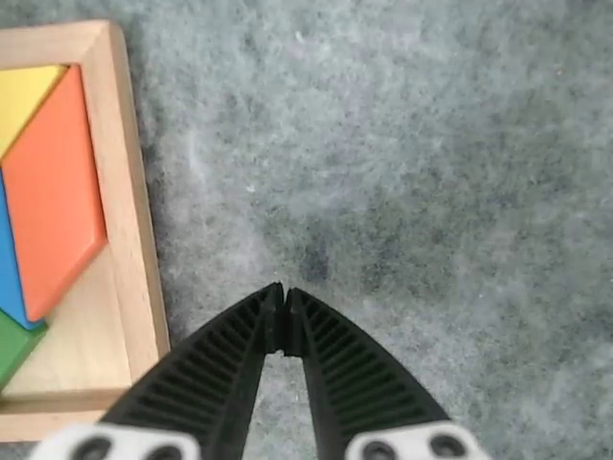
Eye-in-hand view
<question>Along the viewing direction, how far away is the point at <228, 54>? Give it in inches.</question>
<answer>5.0 in</answer>
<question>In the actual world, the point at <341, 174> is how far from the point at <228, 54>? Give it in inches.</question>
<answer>1.9 in</answer>
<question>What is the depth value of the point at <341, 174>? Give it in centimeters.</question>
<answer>13.0 cm</answer>
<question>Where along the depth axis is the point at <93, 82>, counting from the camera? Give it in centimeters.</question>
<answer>11.9 cm</answer>
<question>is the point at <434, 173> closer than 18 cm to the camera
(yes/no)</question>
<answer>Yes</answer>
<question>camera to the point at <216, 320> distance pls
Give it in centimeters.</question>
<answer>10.6 cm</answer>
